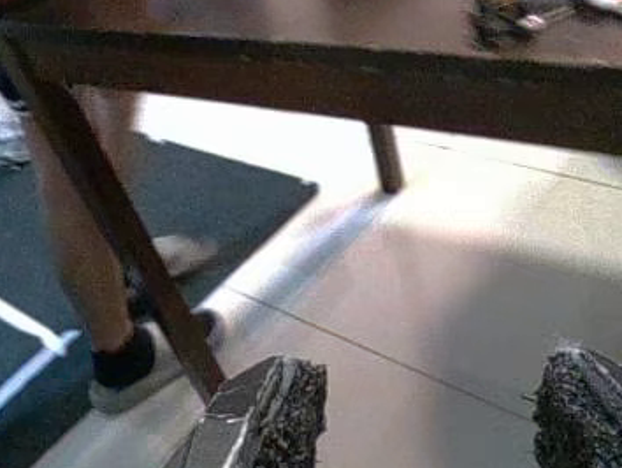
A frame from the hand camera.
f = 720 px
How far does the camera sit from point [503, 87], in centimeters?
About 45.9 cm.

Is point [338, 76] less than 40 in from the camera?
yes

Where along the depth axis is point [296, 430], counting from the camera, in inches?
The depth is 3.6 in.

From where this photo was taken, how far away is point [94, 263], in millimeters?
It's 1027 mm away.

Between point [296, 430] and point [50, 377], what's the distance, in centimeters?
Close to 123.4 cm.

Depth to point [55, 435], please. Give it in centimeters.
It's roughly 113.0 cm from the lens.

